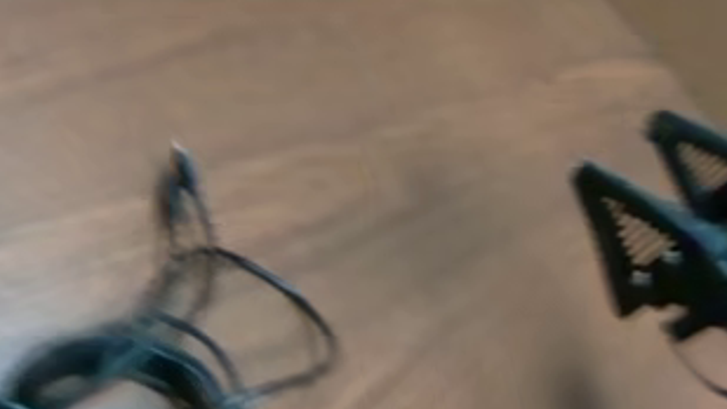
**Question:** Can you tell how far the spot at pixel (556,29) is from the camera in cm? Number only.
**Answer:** 88.3

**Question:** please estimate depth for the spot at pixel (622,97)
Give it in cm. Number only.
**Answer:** 87.3

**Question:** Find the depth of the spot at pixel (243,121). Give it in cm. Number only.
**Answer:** 55.3

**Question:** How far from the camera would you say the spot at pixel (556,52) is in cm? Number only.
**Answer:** 84.9

